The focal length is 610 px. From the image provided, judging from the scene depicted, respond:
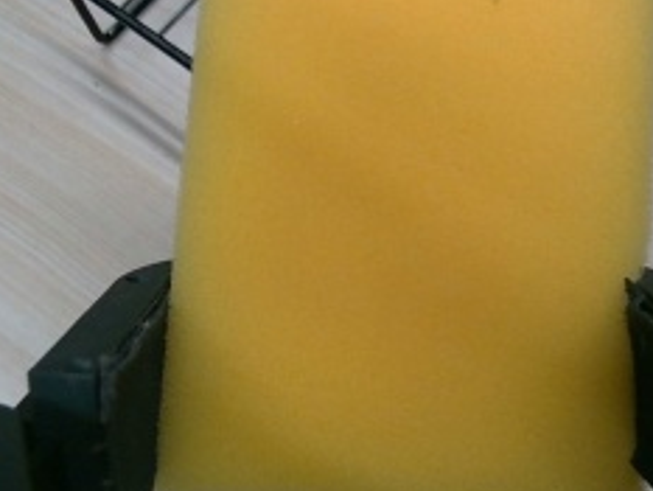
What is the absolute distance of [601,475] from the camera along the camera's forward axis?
0.08 metres

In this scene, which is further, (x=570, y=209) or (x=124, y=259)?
(x=124, y=259)

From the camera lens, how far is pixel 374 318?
0.09m

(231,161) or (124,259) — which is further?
(124,259)

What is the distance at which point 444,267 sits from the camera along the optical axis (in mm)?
86

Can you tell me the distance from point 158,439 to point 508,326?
52 millimetres

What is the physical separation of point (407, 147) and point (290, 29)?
2.4 centimetres

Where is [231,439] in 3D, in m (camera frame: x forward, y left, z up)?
(0.085, 0.013, -0.027)

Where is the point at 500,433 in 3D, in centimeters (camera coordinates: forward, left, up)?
(8.5, -2.5, -2.6)

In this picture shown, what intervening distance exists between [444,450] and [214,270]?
4.1 centimetres

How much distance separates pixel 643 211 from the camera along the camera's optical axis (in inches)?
3.49

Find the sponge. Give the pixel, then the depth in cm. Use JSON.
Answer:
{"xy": [416, 220], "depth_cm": 8.7}

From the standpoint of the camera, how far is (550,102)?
8.8 centimetres

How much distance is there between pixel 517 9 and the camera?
8.9 cm

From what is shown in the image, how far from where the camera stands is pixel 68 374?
0.07 meters

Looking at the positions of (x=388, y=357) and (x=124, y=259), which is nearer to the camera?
(x=388, y=357)

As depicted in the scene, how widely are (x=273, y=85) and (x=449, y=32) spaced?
27mm

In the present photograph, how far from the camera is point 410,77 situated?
89 millimetres
